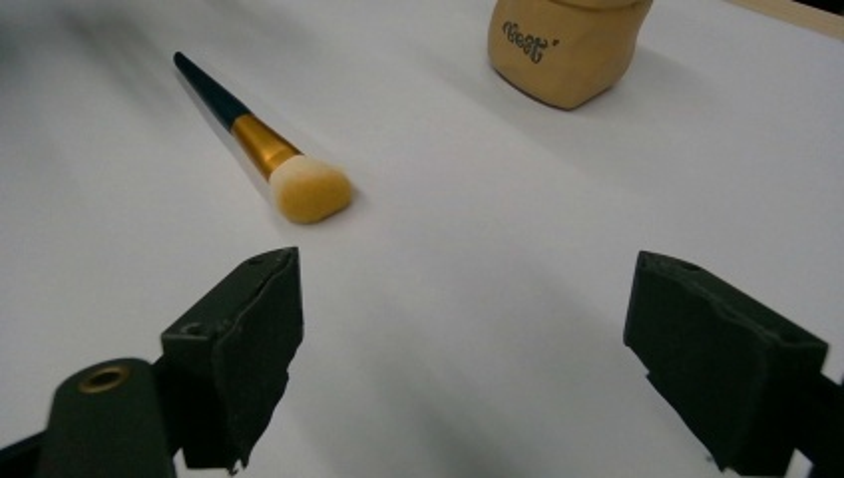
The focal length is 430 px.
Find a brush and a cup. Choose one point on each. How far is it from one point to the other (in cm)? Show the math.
Brush: pixel (263, 144), depth ≈ 21.0 cm
Cup: pixel (562, 46), depth ≈ 22.0 cm
Offset in the image plane ≈ 15.8 cm
Depth offset = 22.0 − 21.0 = 1.0 cm
Distance = √(offset in the image plane² + depth offset²) = √(15.8² + 1.0²) = 15.8 cm
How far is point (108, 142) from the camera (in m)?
0.24
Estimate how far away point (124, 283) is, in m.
0.18
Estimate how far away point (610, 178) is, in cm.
21.6
